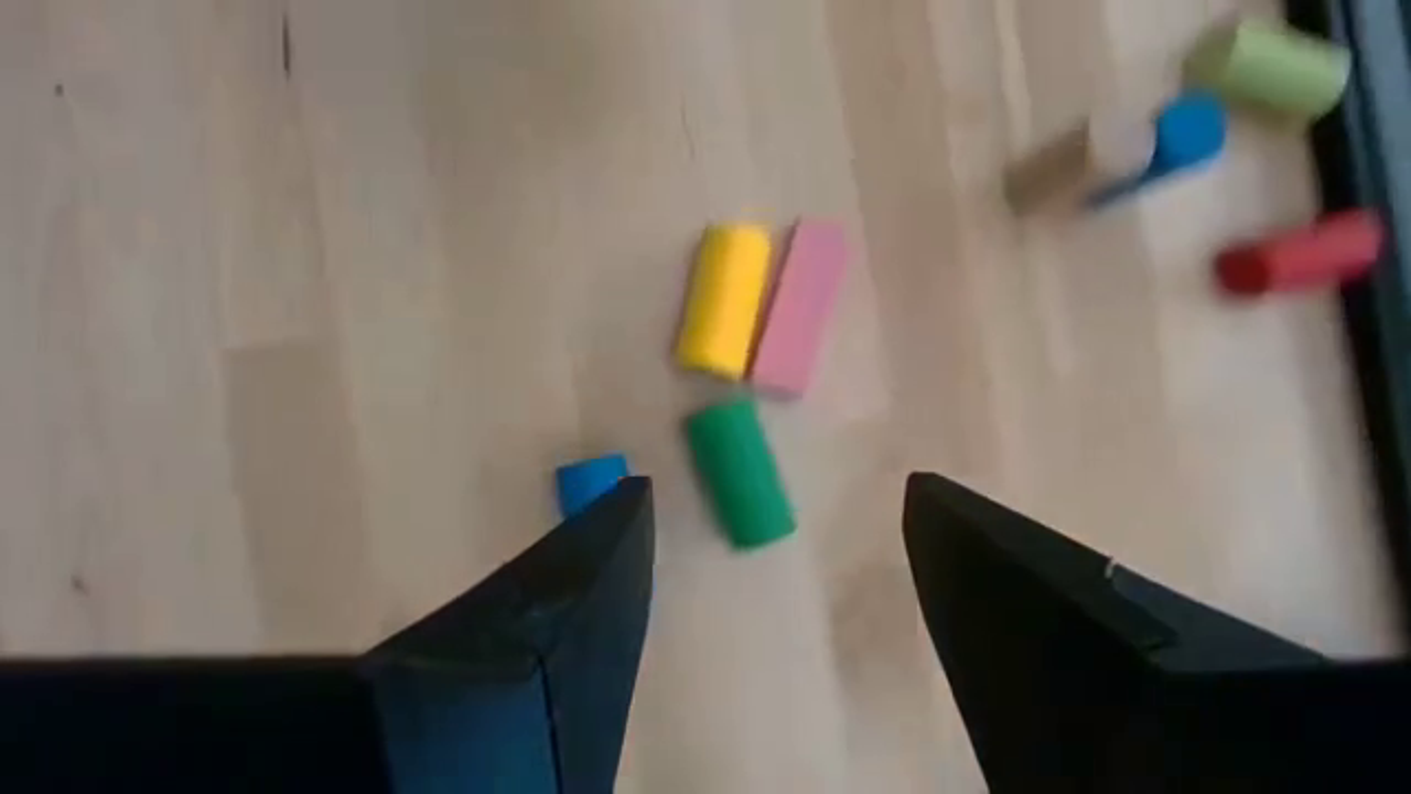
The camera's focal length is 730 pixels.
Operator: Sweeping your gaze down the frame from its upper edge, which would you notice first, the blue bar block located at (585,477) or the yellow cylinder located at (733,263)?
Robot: the yellow cylinder
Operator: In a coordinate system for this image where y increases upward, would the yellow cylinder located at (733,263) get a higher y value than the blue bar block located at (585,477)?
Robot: yes
